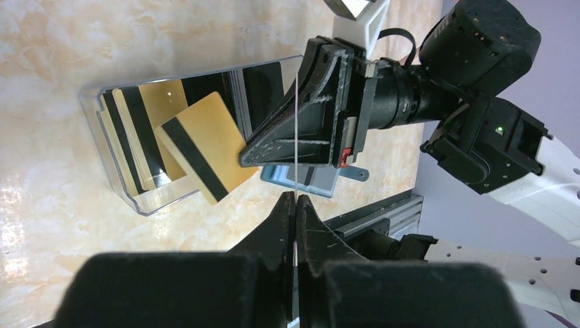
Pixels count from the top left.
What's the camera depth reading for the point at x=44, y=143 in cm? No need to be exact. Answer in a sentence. I'd say 22 cm.
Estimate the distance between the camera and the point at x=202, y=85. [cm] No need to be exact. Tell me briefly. Estimated at 27 cm.
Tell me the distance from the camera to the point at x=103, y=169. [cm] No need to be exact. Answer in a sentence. Its depth is about 25 cm.
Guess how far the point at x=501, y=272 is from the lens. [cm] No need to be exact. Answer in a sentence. I'd estimate 39 cm.
